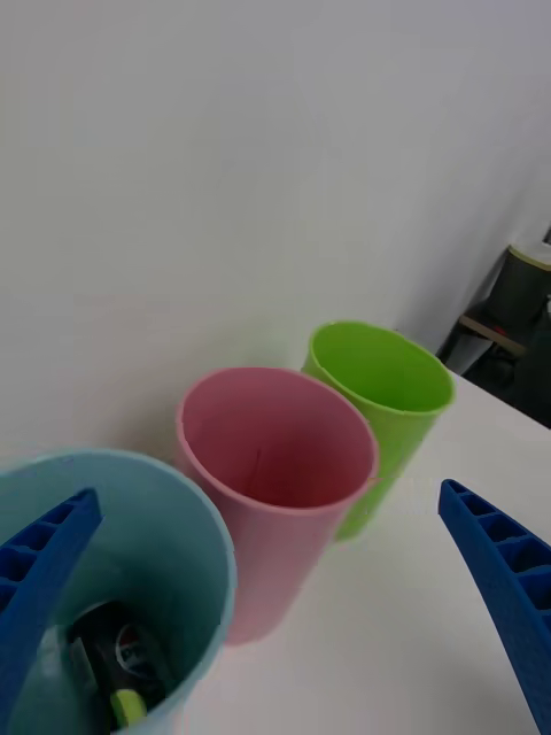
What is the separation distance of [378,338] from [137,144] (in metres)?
0.34

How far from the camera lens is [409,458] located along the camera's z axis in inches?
19.30

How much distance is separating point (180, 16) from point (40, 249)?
0.19 metres

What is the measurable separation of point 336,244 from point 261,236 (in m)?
0.16

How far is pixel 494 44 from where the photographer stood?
66.3cm

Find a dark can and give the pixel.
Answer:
(105,644)

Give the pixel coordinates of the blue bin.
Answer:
(191, 540)

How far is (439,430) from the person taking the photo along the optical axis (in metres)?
0.78

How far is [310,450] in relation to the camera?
0.46m

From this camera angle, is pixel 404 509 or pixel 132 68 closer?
pixel 132 68

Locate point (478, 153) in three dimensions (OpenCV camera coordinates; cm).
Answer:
(37.7, -40.1, 82.7)

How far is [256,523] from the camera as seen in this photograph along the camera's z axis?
0.31 meters

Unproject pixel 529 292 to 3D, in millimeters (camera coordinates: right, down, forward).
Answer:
(815, -248, 1427)

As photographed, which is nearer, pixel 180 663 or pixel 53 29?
pixel 53 29

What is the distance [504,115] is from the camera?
82.6cm

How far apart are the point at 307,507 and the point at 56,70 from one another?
0.41 metres

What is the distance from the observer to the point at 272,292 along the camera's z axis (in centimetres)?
57.1

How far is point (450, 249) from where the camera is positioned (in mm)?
984

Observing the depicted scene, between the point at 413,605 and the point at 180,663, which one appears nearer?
the point at 180,663
